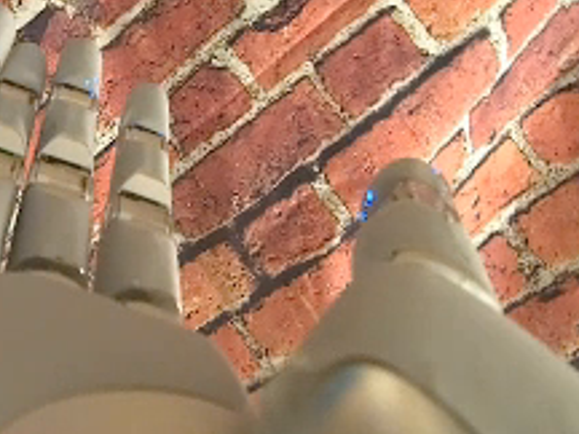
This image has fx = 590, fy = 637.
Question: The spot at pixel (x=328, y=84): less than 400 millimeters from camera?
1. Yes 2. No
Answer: 2.

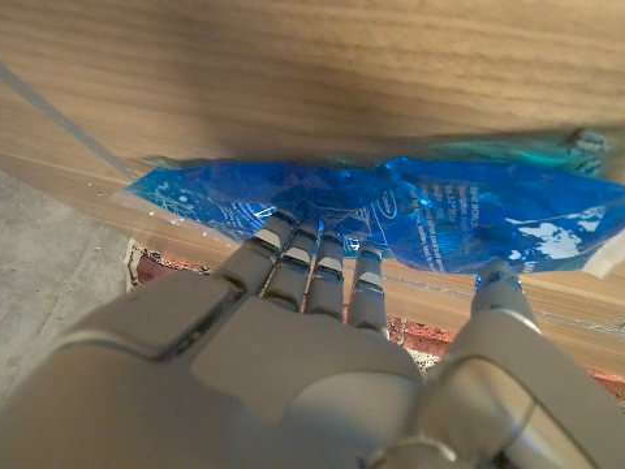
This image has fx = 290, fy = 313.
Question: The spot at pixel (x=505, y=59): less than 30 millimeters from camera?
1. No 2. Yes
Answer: 1.

